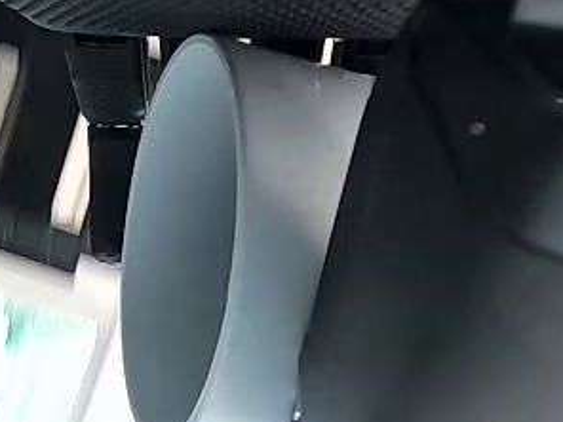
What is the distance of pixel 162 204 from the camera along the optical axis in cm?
13.7

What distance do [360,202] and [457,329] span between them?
1.7 centimetres

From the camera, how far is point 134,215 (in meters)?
0.136

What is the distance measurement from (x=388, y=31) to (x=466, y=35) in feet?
0.154

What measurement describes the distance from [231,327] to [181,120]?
6.3cm

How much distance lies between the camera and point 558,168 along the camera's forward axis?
0.049 meters

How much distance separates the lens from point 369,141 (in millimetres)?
62

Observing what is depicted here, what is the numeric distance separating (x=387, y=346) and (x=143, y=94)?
9.7 centimetres

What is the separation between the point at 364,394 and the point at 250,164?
0.110 feet

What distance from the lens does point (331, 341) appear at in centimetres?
6.9

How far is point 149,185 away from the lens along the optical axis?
13.5 centimetres

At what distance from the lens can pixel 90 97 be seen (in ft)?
0.453

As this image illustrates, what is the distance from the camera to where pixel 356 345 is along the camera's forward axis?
66 millimetres

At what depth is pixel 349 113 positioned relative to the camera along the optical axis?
0.302ft

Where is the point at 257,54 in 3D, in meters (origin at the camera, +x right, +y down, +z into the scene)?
(-0.004, -0.027, 0.096)

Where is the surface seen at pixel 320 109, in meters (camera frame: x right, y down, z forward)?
(0.006, -0.016, 0.091)

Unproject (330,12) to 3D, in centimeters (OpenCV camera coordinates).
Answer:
(0.7, -3.0, 8.6)
